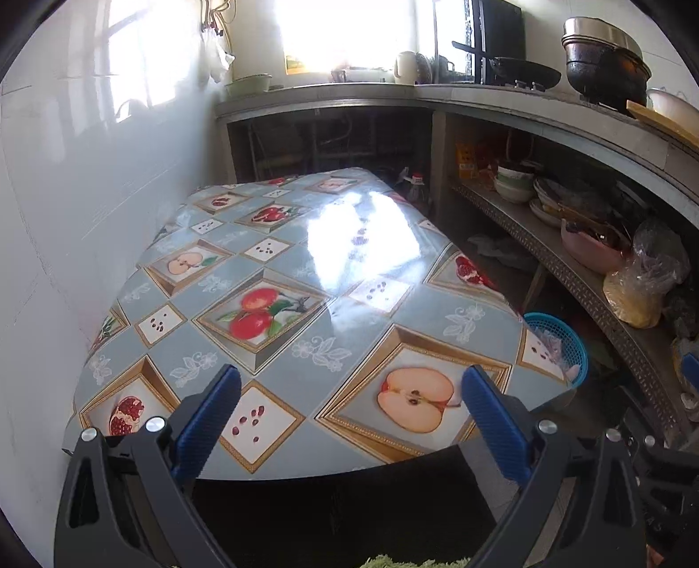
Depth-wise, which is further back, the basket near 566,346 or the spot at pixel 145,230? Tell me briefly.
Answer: Farther: the basket near 566,346
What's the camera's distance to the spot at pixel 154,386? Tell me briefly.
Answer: About 223 mm from the camera.
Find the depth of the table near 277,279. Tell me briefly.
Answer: Around 361 mm.
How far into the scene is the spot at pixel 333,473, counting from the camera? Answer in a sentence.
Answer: The camera is 169 mm from the spot at pixel 333,473.
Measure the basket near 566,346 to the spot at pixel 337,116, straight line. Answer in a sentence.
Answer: That's roughly 1399 mm.
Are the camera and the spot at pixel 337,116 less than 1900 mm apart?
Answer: Yes
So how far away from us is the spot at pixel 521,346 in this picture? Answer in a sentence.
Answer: The depth is 238 mm.
